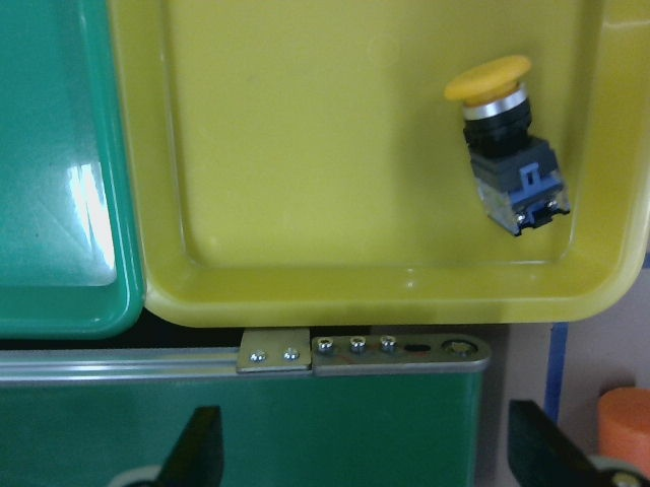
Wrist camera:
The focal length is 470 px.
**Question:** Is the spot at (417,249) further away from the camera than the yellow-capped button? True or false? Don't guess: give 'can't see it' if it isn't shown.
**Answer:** true

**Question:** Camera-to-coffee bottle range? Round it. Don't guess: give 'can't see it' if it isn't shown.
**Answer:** can't see it

